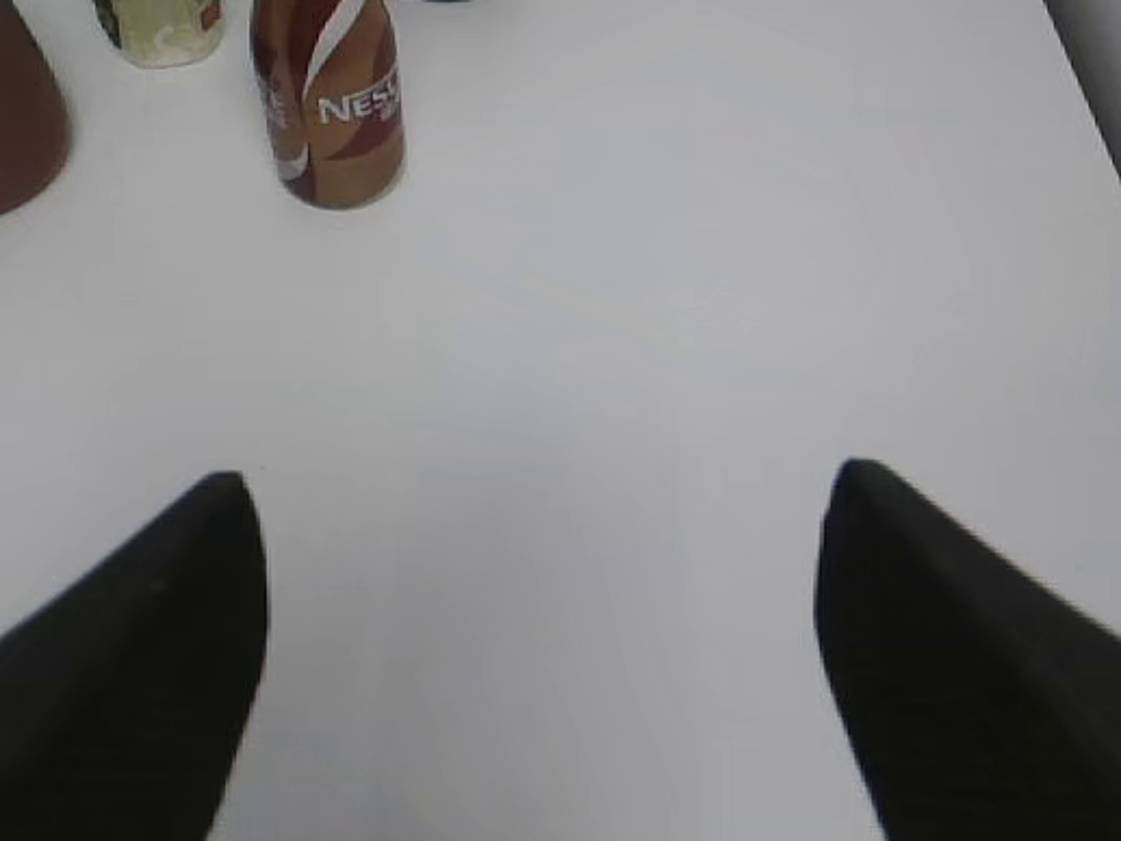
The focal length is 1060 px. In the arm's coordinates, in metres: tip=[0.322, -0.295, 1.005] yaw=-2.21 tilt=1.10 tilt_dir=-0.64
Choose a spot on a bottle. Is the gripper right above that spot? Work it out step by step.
Bottle: pixel (321, 22)
Where the gripper would land: below the image
Gap right in the image ≈ -0.075 m
Gap up in the image ≈ 0.274 m
Image right, in the arm's axes = (cos(yaw), sin(yaw)) = (cos(-2.21), sin(-2.21)) = (-0.597, -0.803)
Image up, in the arm's axes = (-sin(yaw), cos(yaw)) = (0.803, -0.597)
Move = gap right × image right + gap up × image up = -0.075 × (-0.597, -0.803) + 0.274 × (0.803, -0.597) = (0.265, -0.103) m
Goal = tip + move = (0.322, -0.295) + (0.265, -0.103) = (0.587, -0.398) m
Distance to move = √(0.265² + (-0.103)²) = 0.284 m
Lined up (within 0.02 m)? 0.284 ≥ 0.02, so no
